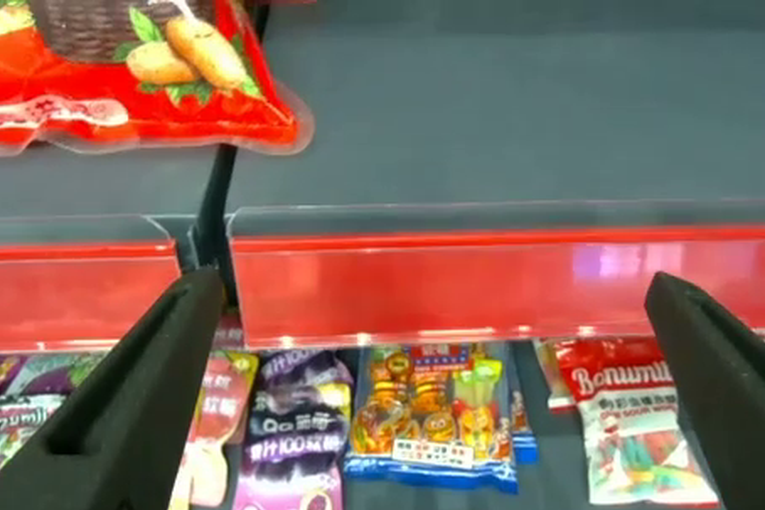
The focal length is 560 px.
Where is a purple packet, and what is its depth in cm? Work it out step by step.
Pixel: (287, 502)
Edge pixels: (242, 461), (338, 466)
Size in pixels = √((338 - 242)² + (466 - 461)²) = 96 px
Real size ≈ 8.9 cm
Distance = focal length · real size / size in pixels = 560 · 8.9 / 96 = 51.9 cm
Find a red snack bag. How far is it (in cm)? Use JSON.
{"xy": [88, 74], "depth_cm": 18.9}
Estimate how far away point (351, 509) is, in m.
0.476
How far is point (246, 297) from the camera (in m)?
0.173
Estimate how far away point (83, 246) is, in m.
0.163
